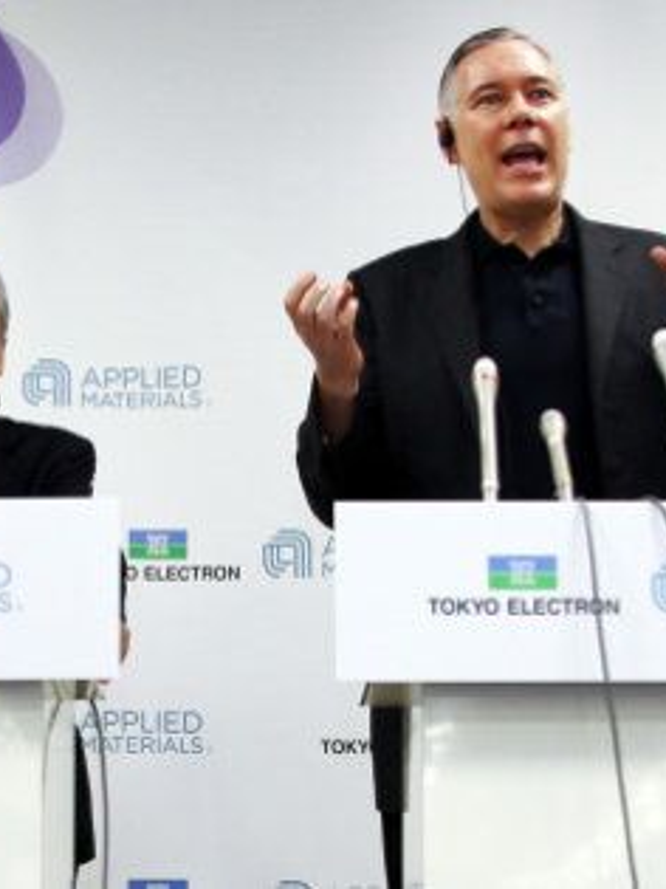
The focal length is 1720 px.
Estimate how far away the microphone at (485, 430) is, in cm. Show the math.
Opposite edges: (485, 357), (486, 502)
True span parallel to the image plane ~ 17.8 cm
Apparent span = sqrt((486 - 485)**2 + (502 - 357)**2) = 145 px
Distance = focal length * true span / apparent span = 1720 * 17.8 / 145 = 211.1 cm
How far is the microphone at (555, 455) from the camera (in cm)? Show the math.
Opposite edges: (551, 409), (561, 501)
True span parallel to the image plane ~ 11.3 cm
Apparent span = sqrt((561 - 551)**2 + (501 - 409)**2) = 93 px
Distance = focal length * true span / apparent span = 1720 * 11.3 / 93 = 209.0 cm
